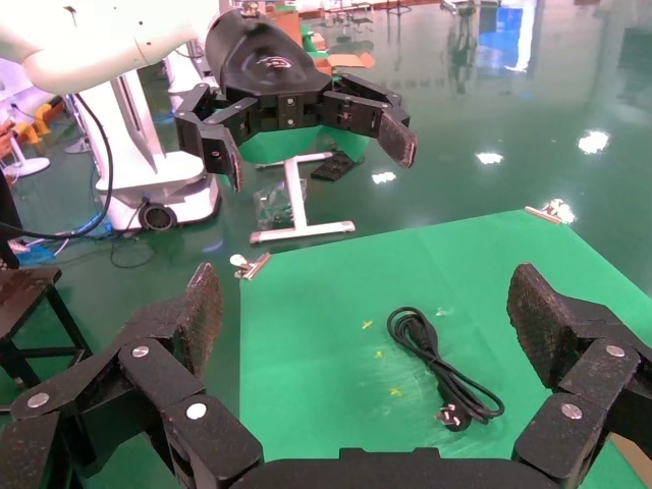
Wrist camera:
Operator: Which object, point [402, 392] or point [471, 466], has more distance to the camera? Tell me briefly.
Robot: Point [402, 392].
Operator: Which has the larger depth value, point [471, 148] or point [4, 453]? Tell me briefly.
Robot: Point [471, 148], I'd say.
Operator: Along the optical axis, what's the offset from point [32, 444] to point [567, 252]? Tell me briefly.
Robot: by 27 inches
